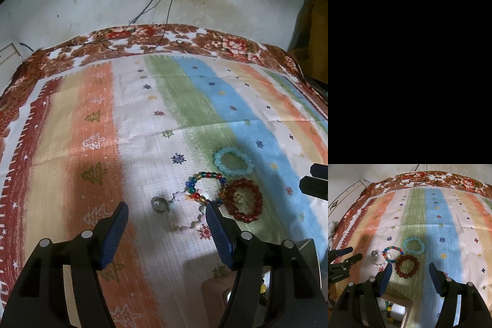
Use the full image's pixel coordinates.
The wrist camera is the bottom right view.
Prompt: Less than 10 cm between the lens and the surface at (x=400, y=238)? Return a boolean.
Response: false

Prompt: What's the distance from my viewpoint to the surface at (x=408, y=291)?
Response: 18.7 cm

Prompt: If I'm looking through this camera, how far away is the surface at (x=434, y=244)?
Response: 23.9 cm

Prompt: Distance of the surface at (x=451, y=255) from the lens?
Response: 21.1 cm

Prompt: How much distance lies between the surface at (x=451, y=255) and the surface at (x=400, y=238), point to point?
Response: 18.2 cm

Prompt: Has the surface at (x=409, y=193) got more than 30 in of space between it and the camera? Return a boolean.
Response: false

